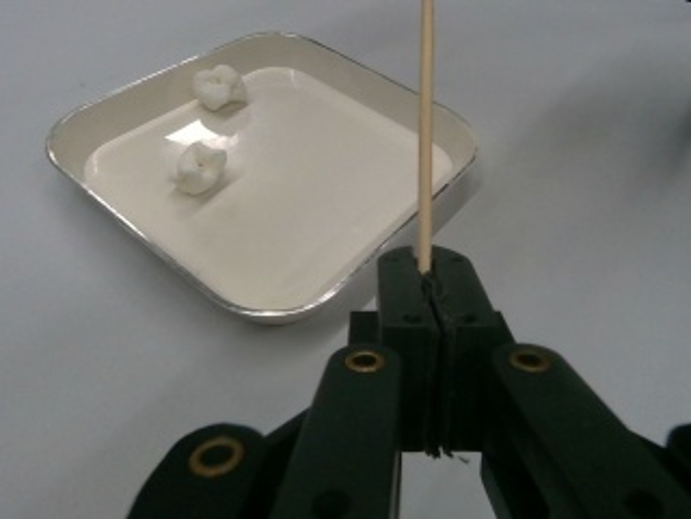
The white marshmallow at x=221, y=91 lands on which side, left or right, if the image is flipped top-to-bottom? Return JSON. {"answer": "left"}
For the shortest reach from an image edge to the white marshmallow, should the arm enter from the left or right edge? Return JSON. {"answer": "left"}
